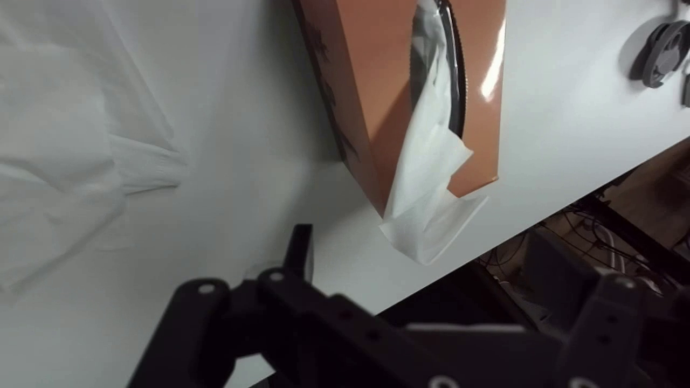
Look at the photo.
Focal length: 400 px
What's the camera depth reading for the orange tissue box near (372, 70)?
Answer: ~254 mm.
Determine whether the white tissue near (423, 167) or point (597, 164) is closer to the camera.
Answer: The white tissue near (423, 167).
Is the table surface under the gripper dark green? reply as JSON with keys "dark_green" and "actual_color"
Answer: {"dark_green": false, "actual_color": "white"}
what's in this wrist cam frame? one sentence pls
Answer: An orange tissue box with a white tissue hanging out sits on a white table, with more white tissue lying to the left and black gripper parts along the bottom.
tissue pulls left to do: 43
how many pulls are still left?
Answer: 43 pulls
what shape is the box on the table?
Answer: Rectangular
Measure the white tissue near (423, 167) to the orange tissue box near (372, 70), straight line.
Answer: ~71 mm.
